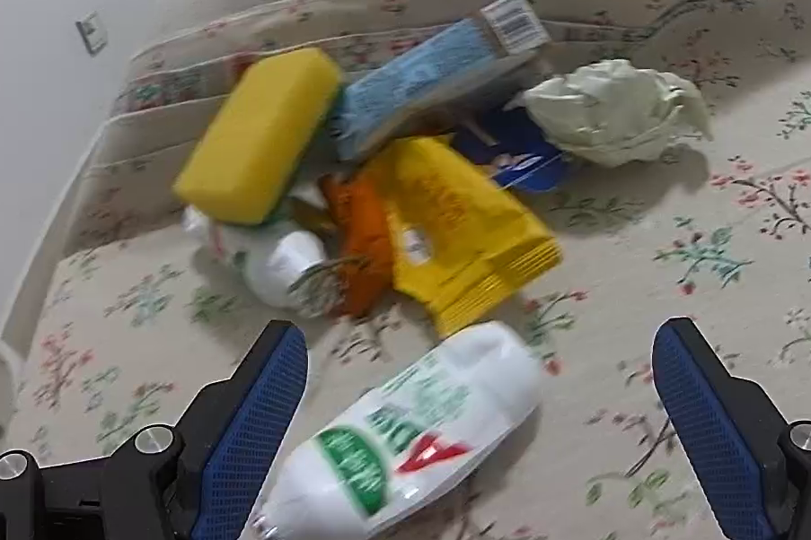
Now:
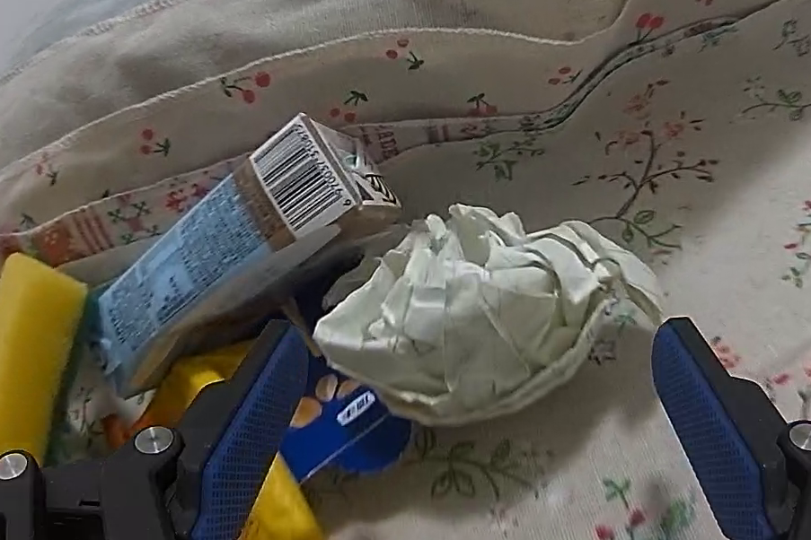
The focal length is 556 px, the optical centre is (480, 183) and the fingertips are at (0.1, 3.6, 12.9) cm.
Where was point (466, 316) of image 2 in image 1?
[619, 80]
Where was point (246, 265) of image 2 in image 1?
[475, 67]
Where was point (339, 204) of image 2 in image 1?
[539, 38]
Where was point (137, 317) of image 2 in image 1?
[386, 95]
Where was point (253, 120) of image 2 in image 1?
[467, 2]
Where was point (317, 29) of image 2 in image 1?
out of view
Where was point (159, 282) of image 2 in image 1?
[409, 73]
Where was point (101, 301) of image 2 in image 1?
[348, 90]
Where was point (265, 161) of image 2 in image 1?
[494, 12]
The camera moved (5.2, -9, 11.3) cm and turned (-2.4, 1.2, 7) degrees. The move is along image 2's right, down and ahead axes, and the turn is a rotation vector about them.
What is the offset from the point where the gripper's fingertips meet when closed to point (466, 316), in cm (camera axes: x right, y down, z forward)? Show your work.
Same point in image 1: (619, 80)
Lens distortion: small
With the camera's turn undone = (619, 80) rotated by (2.4, -1.2, -7) degrees = (593, 41)
Parallax in y = 41 - 316 = -275 px
Pixels from centre = 41 - 183 = -142 px
Depth = (focal length * move down - pixels from centre * move ahead) / parallax = (556 * (-9) - (-142) * 11.3) / (-275) = (-5004 - (-1604.6)) / (-275) = -3399.4 / (-275) = 12.4 cm
Right of the camera = (x - centre x) * depth / focal length = (466 - 480) * 12.4 / 556 = -0.3 cm
Down from the camera = (y - centre y) * depth / focal length = (316 - 183) * 12.4 / 556 = 3.0 cm
From the fingertips = (right, down, depth) - fingertips = (-0.3, 3.0, 12.4) - (0.1, 3.6, 12.9) = (-0.4, -0.6, -0.5) cm
Between the fingers? yes
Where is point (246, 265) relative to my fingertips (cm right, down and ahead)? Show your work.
Same point in image 1: (475, 67)
Lens distortion: large, but it mostly cancels out here
With the camera's turn undone = (475, 67) rotated by (2.4, -1.2, -7) degrees = (448, 45)
Parallax in y = 45 - 265 = -220 px
Pixels from centre = 45 - 183 = -138 px
Depth = (focal length * move down - pixels from centre * move ahead) / parallax = (556 * (-9) - (-138) * 11.3) / (-220) = (-5004 - (-1559.4)) / (-220) = -3444.6 / (-220) = 15.7 cm
Right of the camera: about -7.1 cm
Down from the camera: about 2.5 cm
From the fingertips = (right, down, depth) - fingertips = (-7.1, 2.5, 15.7) - (0.1, 3.6, 12.9) = (-7.2, -1.1, 2.8) cm
Between the fingers? no
